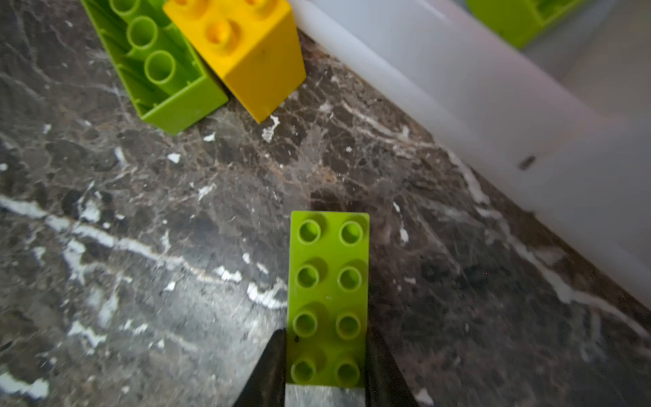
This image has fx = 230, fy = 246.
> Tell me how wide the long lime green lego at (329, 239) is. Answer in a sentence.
The span of the long lime green lego at (329, 239) from edge to edge is 3.0 cm.
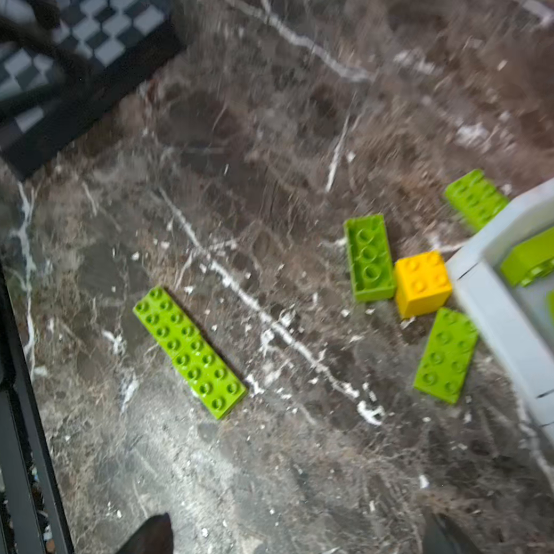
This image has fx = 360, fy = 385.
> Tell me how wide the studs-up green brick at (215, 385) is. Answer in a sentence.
The span of the studs-up green brick at (215, 385) from edge to edge is 3.2 cm.
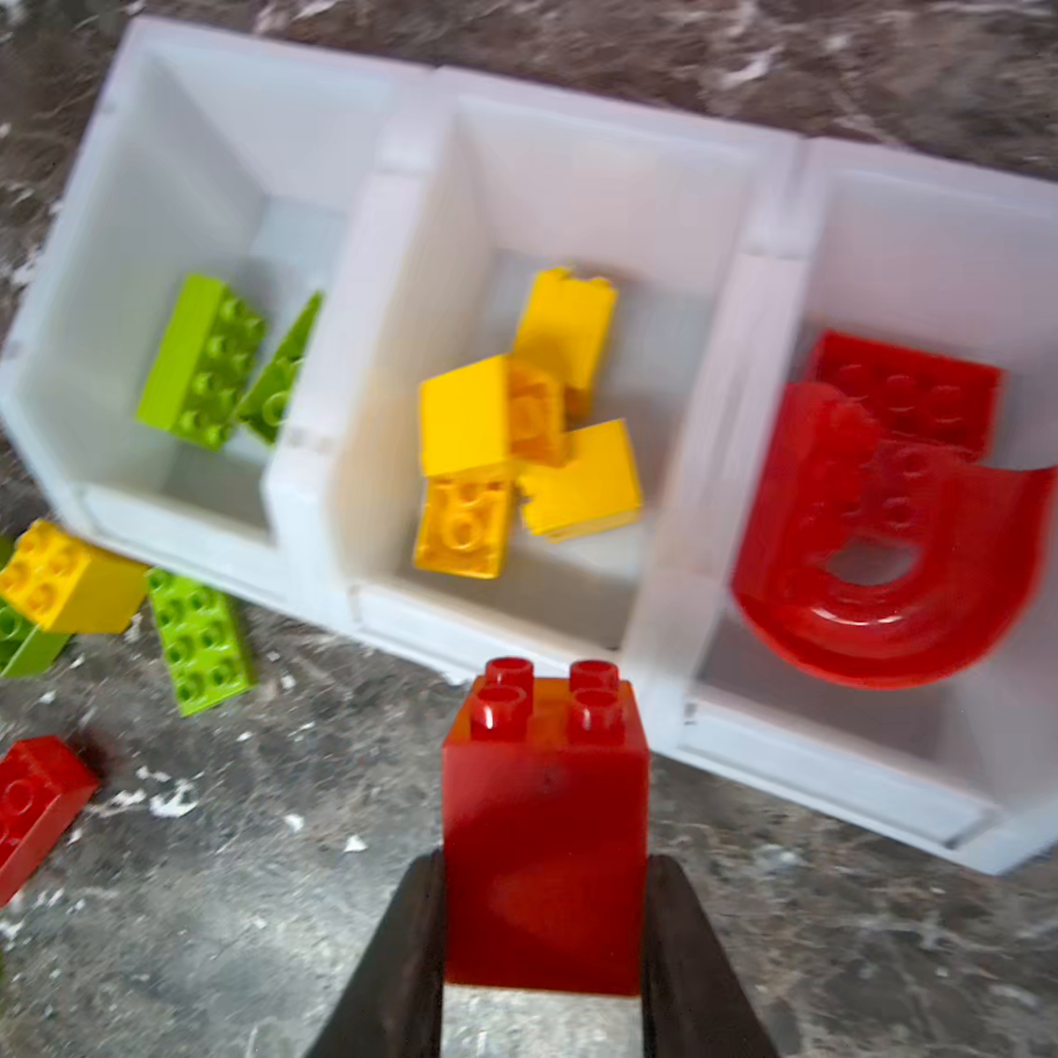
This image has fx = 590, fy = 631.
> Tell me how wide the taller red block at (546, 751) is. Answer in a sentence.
The span of the taller red block at (546, 751) from edge to edge is 3.0 cm.
